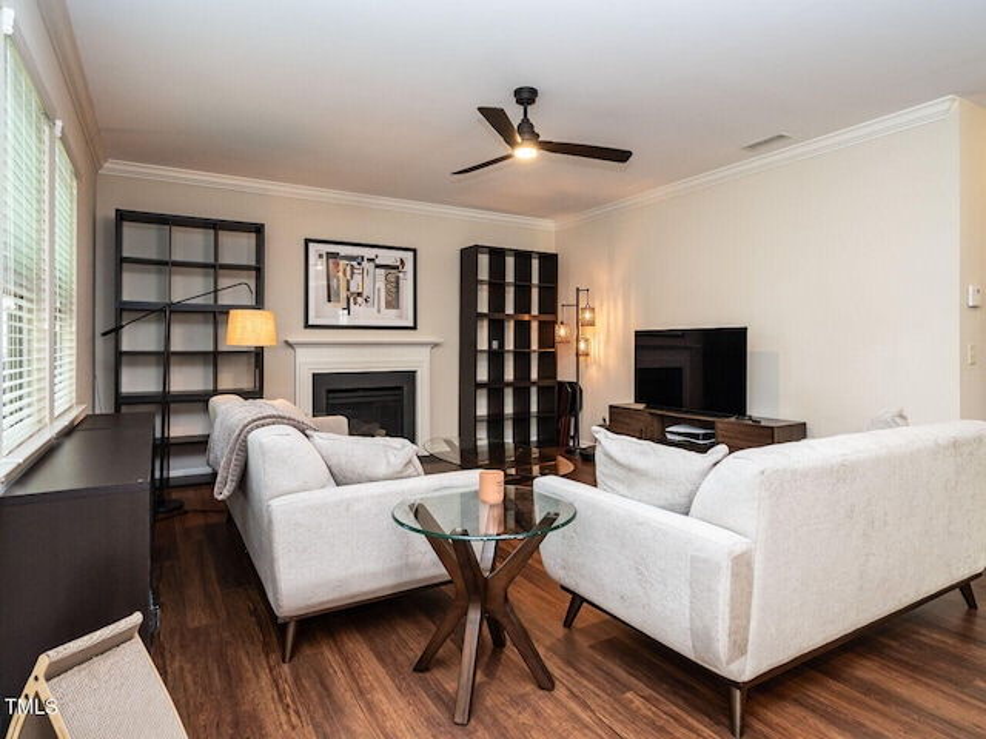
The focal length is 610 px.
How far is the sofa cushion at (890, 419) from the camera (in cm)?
260.4
